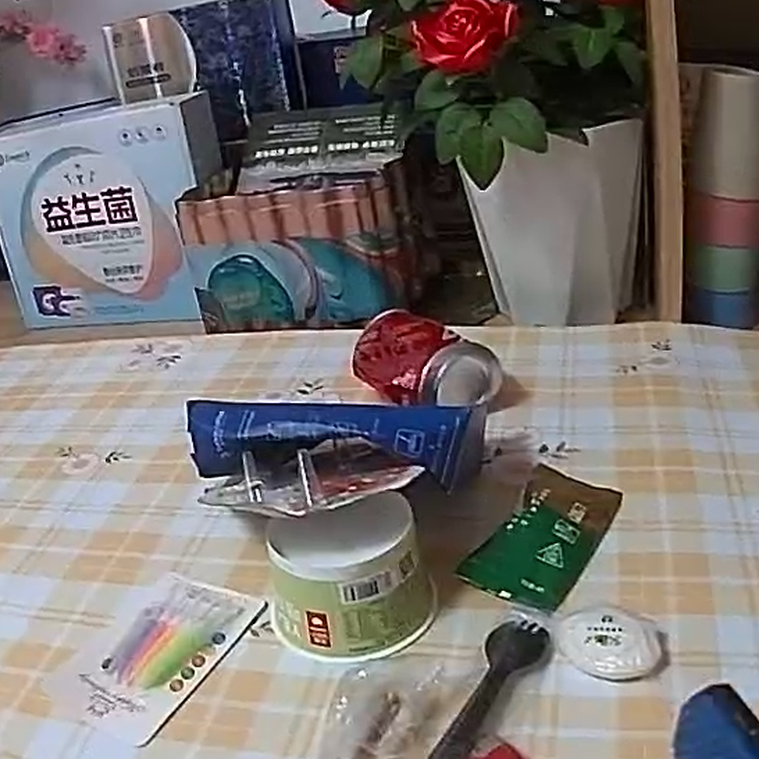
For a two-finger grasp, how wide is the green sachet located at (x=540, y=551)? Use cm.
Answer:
5 cm
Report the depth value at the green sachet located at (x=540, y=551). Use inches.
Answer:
17 in
